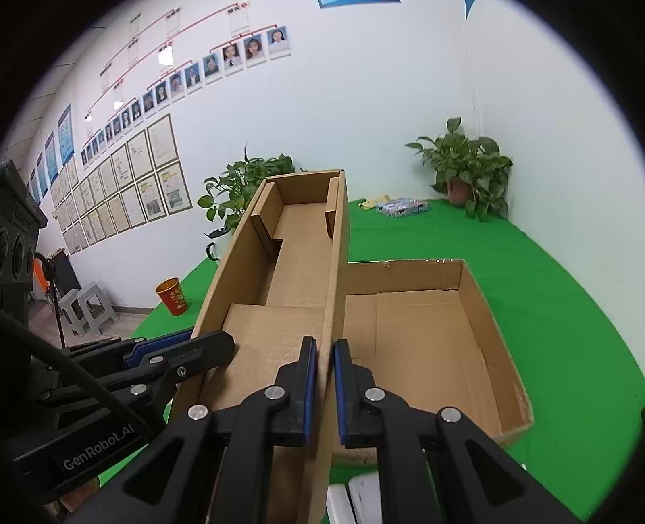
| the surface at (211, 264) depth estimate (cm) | 80 |
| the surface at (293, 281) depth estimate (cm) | 20 |
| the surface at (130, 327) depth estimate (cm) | 169 |
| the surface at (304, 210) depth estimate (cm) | 25 |
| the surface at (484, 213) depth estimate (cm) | 73 |
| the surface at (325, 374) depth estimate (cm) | 11 |
